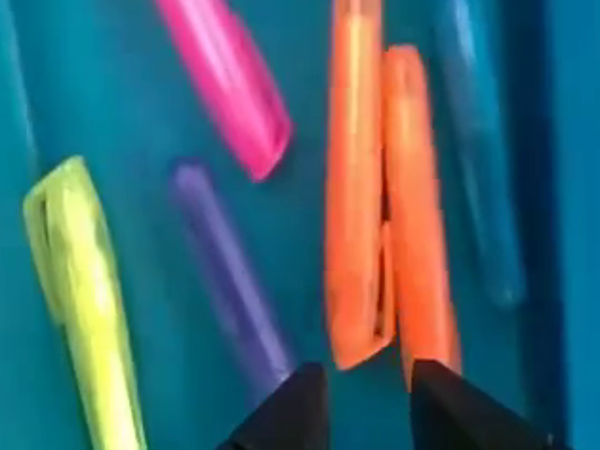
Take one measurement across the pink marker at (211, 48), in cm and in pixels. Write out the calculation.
Physical size ~ 1.5 cm
Endpoints: (185, 62), (246, 31)
Size in pixels = sqrt((246 - 185)**2 + (62 - 31)**2) = 68 px
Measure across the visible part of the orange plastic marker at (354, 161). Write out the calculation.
Physical size ~ 1.1 cm
Endpoints: (328, 163), (381, 161)
Size in pixels = sqrt((381 - 328)**2 + (163 - 161)**2) = 53 px
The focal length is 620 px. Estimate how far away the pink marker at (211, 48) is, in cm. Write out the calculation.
Distance = focal length * physical size / size in pixels = 620 * 1.5 / 68 = 13.7 cm
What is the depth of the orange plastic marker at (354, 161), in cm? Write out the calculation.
Distance = focal length * physical size / size in pixels = 620 * 1.1 / 53 = 12.9 cm
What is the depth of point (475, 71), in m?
0.137
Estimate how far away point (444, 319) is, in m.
0.137
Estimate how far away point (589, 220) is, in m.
0.128
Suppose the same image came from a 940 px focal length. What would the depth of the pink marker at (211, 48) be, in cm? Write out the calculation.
Distance = focal length * physical size / size in pixels = 940 * 1.5 / 68 = 20.7 cm
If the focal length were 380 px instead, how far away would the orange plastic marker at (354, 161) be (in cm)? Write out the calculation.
Distance = focal length * physical size / size in pixels = 380 * 1.1 / 53 = 7.9 cm
